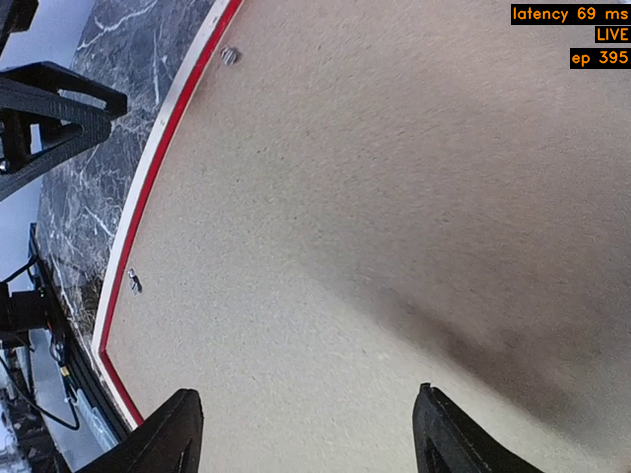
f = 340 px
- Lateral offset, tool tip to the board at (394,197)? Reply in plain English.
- The lateral offset of the board at (394,197) from the gripper fingertips is 34 mm right.
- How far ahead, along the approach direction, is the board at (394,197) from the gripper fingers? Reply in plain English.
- Measured along the approach axis, the fingertips are short of the board at (394,197) by 60 mm.
